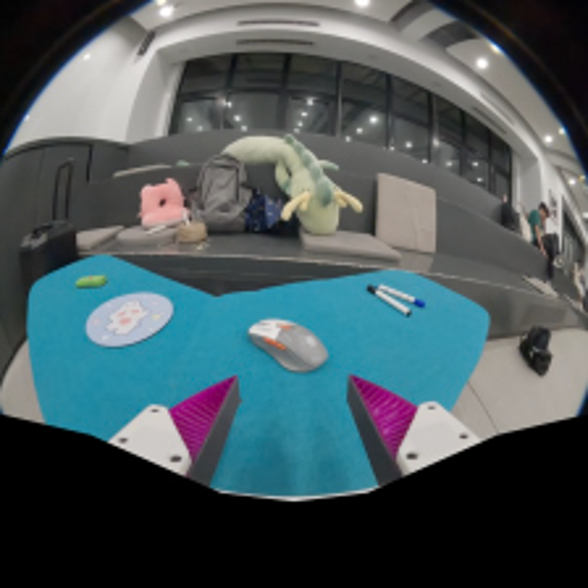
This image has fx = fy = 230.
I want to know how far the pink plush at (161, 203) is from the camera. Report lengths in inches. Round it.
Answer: The pink plush at (161, 203) sits about 44 in away.
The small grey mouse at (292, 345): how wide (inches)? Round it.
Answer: Somewhere near 2 in.
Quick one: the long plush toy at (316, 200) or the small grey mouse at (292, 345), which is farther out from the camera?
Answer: The long plush toy sits farther back.
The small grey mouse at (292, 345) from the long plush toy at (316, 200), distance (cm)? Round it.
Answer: Around 84 cm.
